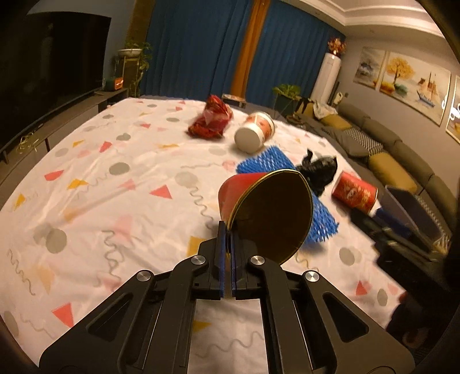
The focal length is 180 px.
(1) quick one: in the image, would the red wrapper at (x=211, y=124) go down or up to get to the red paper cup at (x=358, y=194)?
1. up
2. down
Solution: 2
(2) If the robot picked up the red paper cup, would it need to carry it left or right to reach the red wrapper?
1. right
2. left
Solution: 2
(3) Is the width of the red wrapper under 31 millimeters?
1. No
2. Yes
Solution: 1
